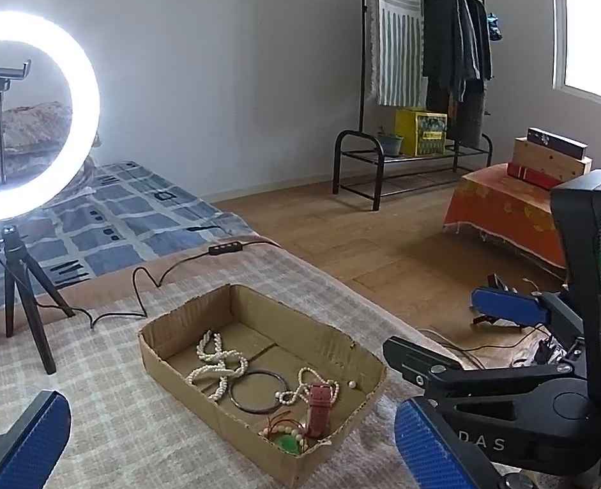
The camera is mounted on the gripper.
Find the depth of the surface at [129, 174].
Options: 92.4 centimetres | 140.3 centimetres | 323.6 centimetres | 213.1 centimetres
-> 140.3 centimetres
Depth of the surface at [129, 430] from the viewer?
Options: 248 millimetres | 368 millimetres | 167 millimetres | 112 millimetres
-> 368 millimetres
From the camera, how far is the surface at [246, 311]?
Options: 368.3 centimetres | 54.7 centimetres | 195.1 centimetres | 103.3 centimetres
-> 54.7 centimetres
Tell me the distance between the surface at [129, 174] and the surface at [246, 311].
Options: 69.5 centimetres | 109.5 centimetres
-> 109.5 centimetres
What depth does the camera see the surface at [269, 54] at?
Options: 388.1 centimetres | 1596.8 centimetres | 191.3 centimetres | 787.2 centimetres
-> 191.3 centimetres
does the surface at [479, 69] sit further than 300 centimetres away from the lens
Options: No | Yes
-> No
